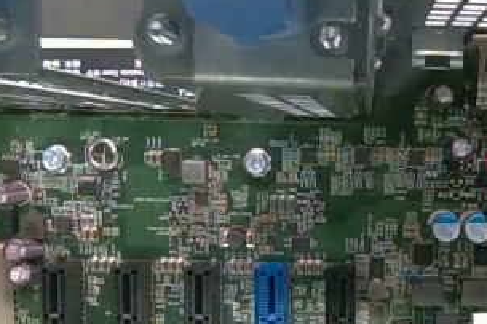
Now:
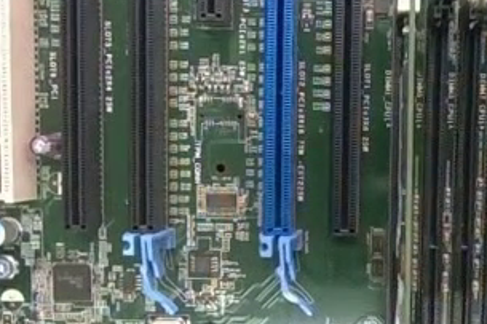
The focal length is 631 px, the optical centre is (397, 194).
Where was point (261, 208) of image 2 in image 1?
out of view
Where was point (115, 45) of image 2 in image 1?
out of view
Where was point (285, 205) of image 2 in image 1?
out of view
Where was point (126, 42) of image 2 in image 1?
out of view
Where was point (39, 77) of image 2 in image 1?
out of view
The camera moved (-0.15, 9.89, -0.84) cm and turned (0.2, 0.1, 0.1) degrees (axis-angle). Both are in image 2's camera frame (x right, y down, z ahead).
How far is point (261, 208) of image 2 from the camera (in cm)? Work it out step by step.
Match in image 1: out of view, so can't triangulate
Depth by eye ≈ 20.3 cm
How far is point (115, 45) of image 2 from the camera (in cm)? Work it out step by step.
Match in image 1: out of view, so can't triangulate
Depth by eye ≈ 19.7 cm
